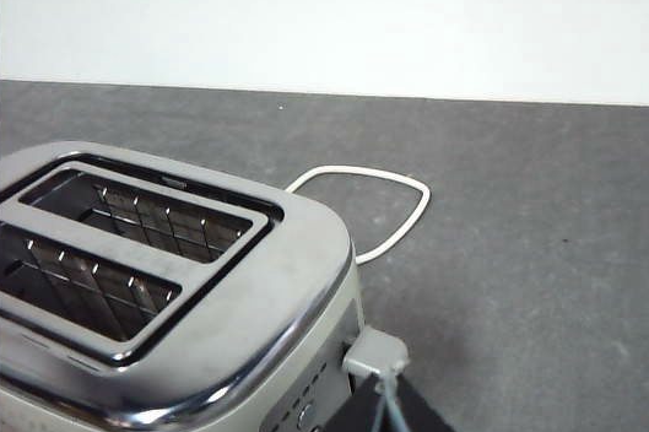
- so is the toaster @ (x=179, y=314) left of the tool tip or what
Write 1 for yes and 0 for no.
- 1
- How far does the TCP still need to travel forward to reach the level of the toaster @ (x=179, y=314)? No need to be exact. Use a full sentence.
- The forward offset of the toaster @ (x=179, y=314) from the gripper's fingertips along the gripper's pointing direction is 0.10m.
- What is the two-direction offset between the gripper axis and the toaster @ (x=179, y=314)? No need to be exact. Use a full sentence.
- Aligning the claw with the toaster @ (x=179, y=314) in the tool frame takes 0.09m to the left and 0.03m down.
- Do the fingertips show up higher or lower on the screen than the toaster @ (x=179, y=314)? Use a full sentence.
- In the image, the fingertips appear lower than the toaster @ (x=179, y=314).
